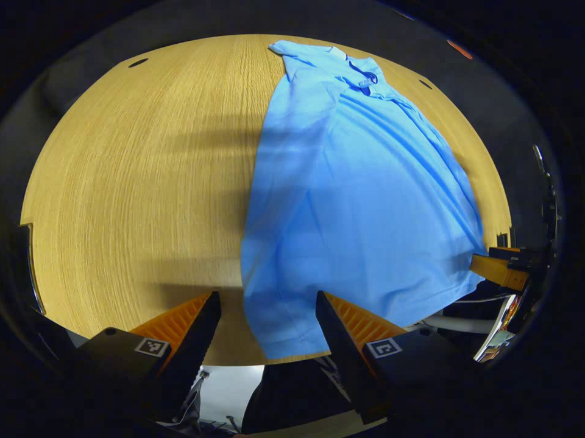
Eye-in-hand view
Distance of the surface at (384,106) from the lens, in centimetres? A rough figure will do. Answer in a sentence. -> The distance from the camera to the surface at (384,106) is 24 cm.
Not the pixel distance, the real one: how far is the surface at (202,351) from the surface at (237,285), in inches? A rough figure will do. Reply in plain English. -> Straight-line distance, the surface at (202,351) to the surface at (237,285): 3 in.
